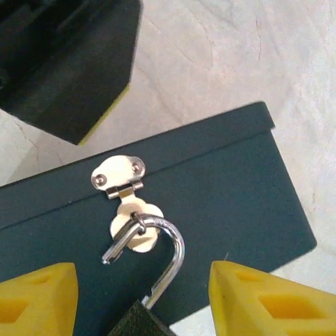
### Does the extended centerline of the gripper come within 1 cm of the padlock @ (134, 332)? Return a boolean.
False

